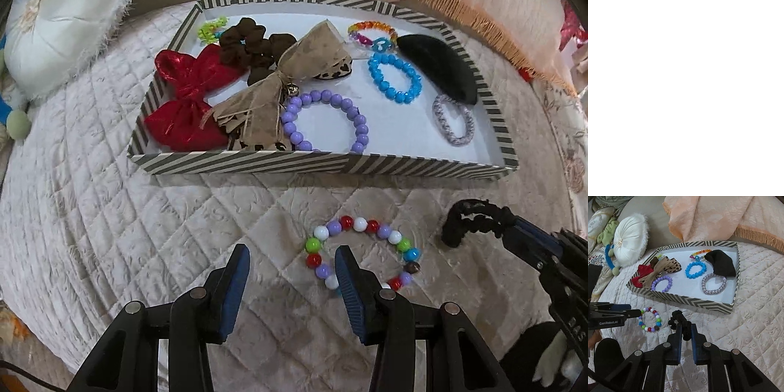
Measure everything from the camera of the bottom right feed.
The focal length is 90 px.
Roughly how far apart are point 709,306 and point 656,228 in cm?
55.8

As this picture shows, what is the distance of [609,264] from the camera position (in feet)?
1.703

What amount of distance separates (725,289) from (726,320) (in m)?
0.068

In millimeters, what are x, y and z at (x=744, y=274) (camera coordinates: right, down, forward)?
(144, -51, 194)

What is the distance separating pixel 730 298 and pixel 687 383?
0.173 meters

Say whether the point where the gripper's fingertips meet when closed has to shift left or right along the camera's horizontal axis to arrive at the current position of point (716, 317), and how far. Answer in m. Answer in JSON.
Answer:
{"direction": "right", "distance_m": 0.056}

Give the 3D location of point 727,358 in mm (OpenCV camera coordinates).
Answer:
(35, 52, 58)

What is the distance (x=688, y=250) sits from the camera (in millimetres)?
330

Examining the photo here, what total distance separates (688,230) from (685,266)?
221 mm

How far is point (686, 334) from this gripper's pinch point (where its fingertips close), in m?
0.014

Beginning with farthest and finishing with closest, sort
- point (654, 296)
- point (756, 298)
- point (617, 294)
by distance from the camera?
1. point (617, 294)
2. point (654, 296)
3. point (756, 298)

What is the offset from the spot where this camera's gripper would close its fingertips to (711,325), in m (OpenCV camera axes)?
(0.045, 0.006, 0.026)

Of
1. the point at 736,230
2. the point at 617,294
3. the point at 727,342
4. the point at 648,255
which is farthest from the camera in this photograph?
the point at 648,255

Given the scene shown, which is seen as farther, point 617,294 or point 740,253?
point 617,294

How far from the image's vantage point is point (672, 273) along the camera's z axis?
0.901 feet

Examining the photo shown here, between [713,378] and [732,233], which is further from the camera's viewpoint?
[732,233]

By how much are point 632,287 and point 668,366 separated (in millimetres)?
241

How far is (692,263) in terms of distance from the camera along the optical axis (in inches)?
10.31

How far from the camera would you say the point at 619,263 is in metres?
0.532

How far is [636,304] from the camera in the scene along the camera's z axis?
0.251 meters

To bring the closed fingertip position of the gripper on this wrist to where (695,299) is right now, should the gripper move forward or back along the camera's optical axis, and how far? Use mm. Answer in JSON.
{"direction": "forward", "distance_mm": 28}

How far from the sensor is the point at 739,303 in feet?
0.517

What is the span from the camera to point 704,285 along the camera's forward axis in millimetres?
197

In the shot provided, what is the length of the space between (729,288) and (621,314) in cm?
21.5

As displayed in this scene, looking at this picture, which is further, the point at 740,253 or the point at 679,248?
the point at 679,248

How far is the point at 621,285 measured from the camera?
1.247ft

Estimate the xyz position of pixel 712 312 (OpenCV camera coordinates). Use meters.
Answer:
(0.050, 0.033, 0.166)
